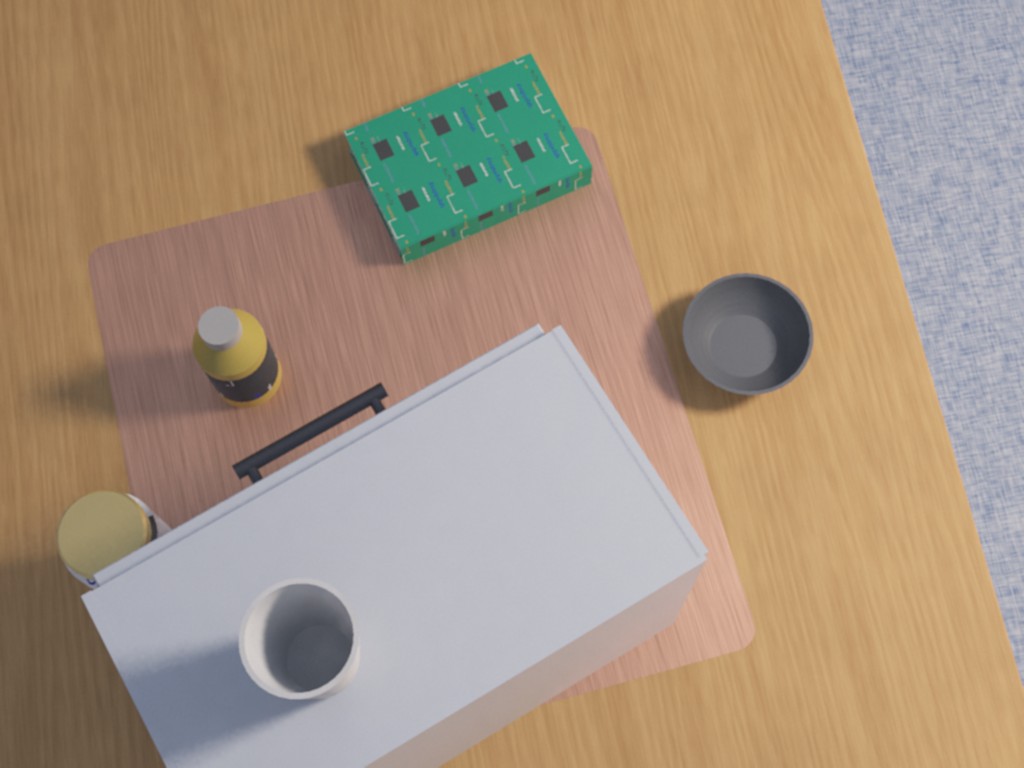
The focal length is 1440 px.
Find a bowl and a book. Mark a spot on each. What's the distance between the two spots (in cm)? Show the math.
Bowl: at (748, 334), depth ≈ 116.2 cm
Book: at (468, 158), depth ≈ 118.6 cm
Offset in the image plane ≈ 26.9 cm
Depth offset = 118.6 - 116.2 = 2.4 cm
Total distance = √(offset in the image plane² + depth offset²) = √(26.9² + 2.4²) = 27.0 cm
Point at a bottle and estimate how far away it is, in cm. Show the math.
Location: (236, 357)
Edges: (205, 371), (267, 340)
Apparent size = √((267 - 205)² + (371 - 340)²) = 69 px
Physical size ≈ 5.1 cm
Distance from the camera = focal length × physical size / apparent size = 1440 × 5.1 / 69 = 106.4 cm
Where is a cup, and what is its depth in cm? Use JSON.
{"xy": [300, 640], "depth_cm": 85.4}
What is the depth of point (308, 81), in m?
1.25
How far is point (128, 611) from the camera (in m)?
0.87
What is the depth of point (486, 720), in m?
0.97
